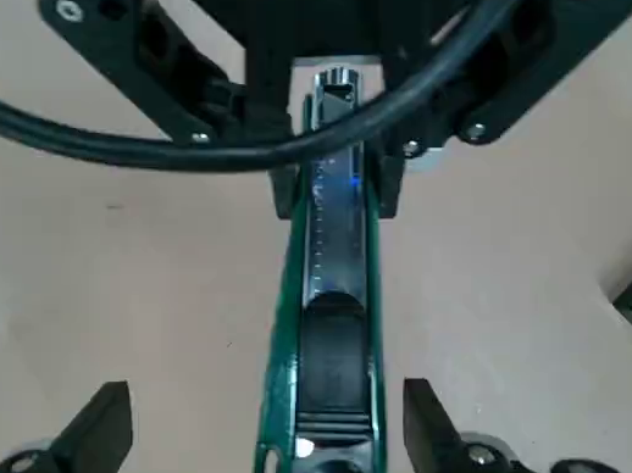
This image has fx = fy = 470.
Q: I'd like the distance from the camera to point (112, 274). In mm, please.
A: 542
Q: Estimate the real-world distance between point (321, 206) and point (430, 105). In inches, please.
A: 2
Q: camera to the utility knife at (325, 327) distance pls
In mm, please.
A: 138
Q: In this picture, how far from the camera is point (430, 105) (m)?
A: 0.13
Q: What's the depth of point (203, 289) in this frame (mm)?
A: 545
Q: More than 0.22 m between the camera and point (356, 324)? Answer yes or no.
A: No.
